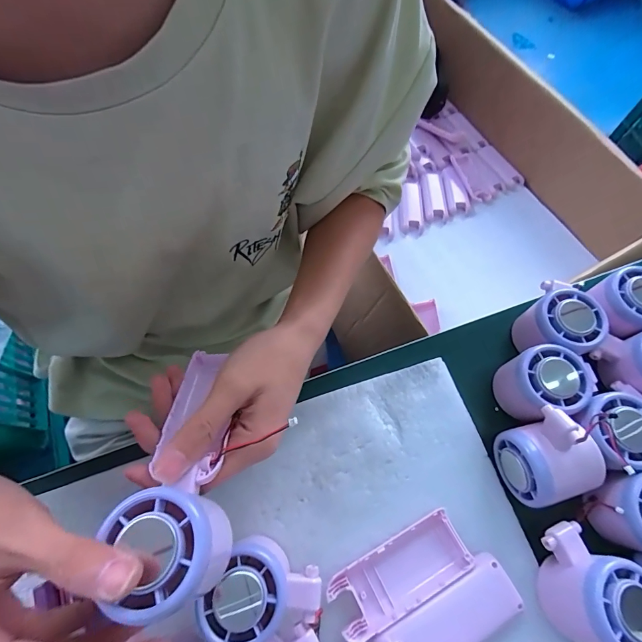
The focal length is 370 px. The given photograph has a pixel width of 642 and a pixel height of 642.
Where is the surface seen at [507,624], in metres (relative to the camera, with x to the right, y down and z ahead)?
(0.129, 0.209, 0.257)

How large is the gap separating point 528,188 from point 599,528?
2.086 ft

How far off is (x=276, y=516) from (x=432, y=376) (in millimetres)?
177

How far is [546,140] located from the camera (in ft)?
2.312

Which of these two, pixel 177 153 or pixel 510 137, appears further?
pixel 510 137

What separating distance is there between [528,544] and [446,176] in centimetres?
63.9

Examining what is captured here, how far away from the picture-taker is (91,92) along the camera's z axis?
16.0 centimetres

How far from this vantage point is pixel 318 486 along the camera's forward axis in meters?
0.300

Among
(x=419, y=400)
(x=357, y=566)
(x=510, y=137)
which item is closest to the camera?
(x=357, y=566)

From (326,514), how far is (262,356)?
0.470 ft

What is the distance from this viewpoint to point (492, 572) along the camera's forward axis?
268 mm

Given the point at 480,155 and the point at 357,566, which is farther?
the point at 480,155

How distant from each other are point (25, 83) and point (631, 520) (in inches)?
16.53

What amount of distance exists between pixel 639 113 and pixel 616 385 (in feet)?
5.277

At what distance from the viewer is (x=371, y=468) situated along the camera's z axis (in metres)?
0.305

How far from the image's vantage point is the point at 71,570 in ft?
0.518

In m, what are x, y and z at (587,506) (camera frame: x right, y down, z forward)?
(0.213, 0.148, 0.297)

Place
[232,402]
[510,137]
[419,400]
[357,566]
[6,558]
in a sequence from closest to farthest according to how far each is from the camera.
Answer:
1. [6,558]
2. [232,402]
3. [357,566]
4. [419,400]
5. [510,137]

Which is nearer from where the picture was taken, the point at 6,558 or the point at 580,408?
the point at 6,558

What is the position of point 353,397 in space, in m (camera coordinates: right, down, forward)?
(0.029, 0.068, 0.330)

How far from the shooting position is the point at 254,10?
0.178m

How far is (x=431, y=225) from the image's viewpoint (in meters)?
0.688

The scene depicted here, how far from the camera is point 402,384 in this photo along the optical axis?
338 mm
